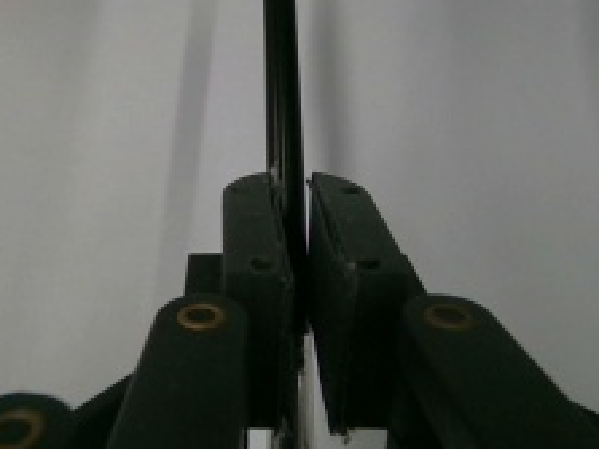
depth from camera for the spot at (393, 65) Around 0.173 m.
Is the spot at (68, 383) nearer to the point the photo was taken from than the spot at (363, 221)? no
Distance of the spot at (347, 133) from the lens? The camera is 0.172 m from the spot at (347, 133).
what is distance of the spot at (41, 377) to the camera The spot at (41, 377) sits about 0.169 m away.
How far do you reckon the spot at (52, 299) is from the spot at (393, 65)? approx 0.124 m
